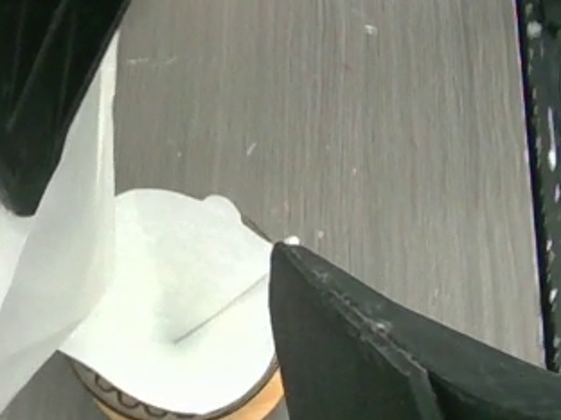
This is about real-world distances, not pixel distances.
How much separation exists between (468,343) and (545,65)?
1.643 feet

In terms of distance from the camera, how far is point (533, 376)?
9.2cm

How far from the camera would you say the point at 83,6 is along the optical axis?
0.211 m

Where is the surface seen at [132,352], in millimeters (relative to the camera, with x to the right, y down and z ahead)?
(-66, 64, 344)

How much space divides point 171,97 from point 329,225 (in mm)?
148

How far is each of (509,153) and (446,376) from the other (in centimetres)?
47.6

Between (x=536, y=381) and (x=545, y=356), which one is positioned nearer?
(x=536, y=381)

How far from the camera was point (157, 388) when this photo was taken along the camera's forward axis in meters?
0.329

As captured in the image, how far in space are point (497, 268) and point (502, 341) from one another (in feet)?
0.148

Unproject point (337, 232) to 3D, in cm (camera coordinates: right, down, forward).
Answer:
(3.4, 1.4, 53.0)

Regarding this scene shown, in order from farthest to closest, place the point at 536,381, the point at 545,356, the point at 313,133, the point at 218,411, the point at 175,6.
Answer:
the point at 175,6 > the point at 313,133 > the point at 545,356 > the point at 218,411 > the point at 536,381

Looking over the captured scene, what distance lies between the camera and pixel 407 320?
108 millimetres

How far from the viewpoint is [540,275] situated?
20.52 inches

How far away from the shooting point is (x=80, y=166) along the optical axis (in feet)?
0.792

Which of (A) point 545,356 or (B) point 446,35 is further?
(B) point 446,35

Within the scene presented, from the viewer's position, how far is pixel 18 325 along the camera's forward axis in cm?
22.6

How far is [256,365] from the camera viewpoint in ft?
1.096

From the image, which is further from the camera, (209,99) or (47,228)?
(209,99)

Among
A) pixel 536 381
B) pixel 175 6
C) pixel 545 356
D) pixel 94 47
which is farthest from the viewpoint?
pixel 175 6

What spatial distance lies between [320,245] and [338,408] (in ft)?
1.368

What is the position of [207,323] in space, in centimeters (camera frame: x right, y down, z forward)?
(-3.5, 5.3, 36.5)

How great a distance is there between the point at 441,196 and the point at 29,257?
355 millimetres

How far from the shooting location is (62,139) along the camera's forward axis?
0.744ft
